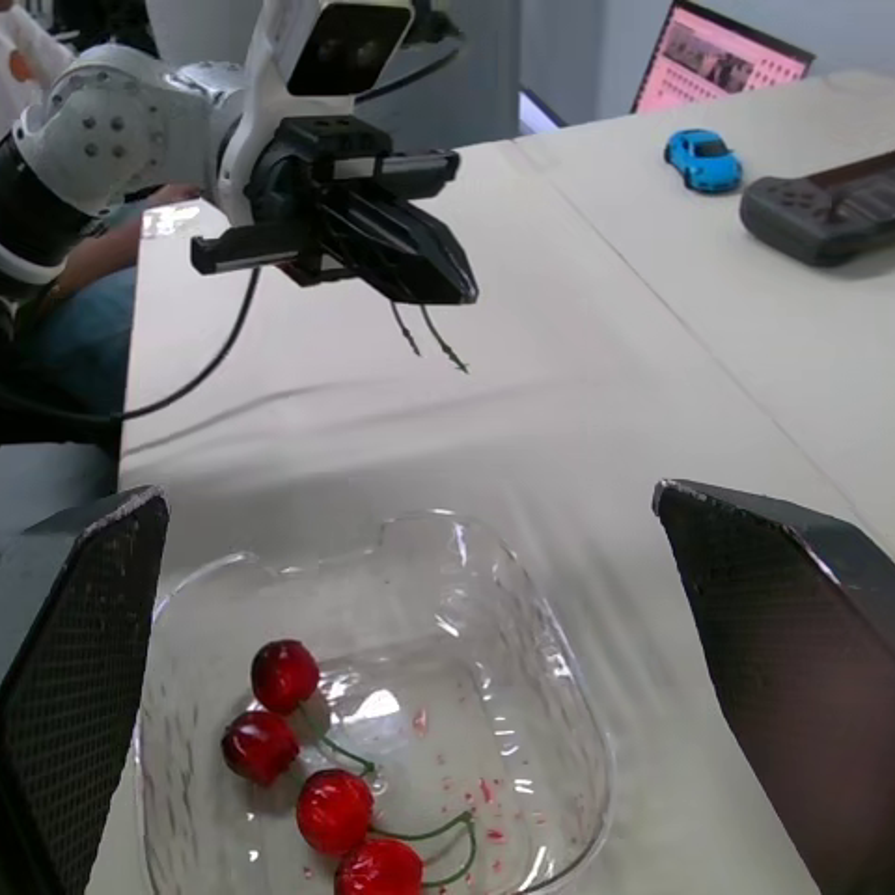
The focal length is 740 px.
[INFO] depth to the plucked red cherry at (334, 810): 27.5 centimetres
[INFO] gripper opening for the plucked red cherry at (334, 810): 2.8 centimetres
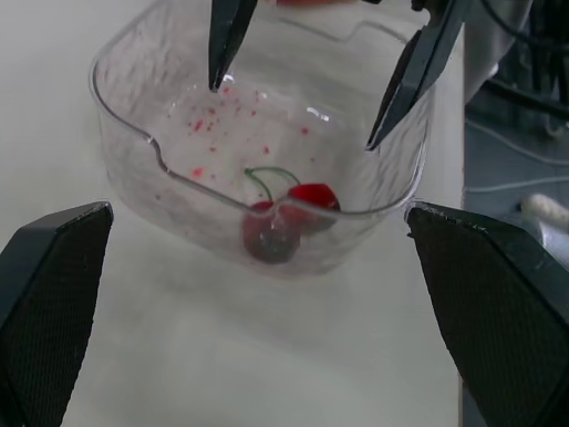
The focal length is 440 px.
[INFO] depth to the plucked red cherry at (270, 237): 21.8 centimetres
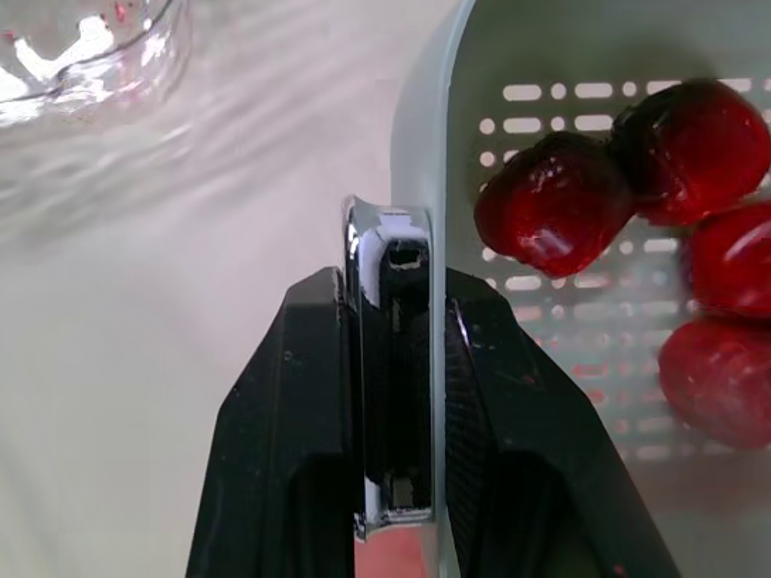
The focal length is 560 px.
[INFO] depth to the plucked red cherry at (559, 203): 11.9 centimetres
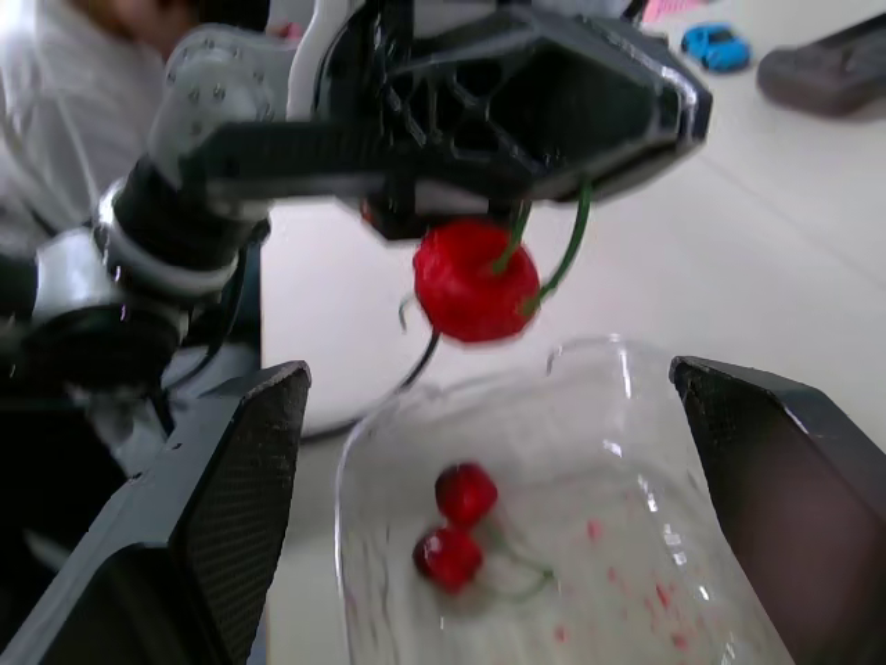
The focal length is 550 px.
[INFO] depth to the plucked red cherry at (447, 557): 25.4 centimetres
